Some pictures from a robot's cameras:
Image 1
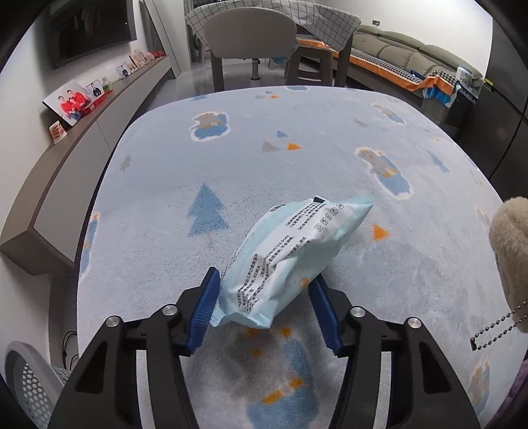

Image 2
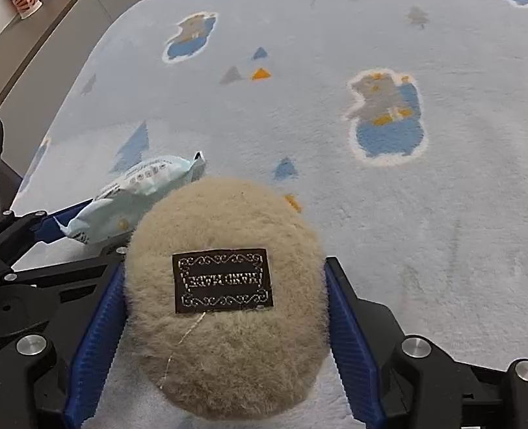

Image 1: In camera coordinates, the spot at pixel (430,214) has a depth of 171 millimetres.
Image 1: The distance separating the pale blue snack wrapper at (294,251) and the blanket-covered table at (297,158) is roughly 146 millimetres.
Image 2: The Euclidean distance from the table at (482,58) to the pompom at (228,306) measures 275 millimetres.
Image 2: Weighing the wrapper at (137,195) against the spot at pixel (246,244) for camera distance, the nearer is the spot at pixel (246,244).
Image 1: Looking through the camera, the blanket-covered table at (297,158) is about 210 millimetres away.
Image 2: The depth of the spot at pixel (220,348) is 100 millimetres.
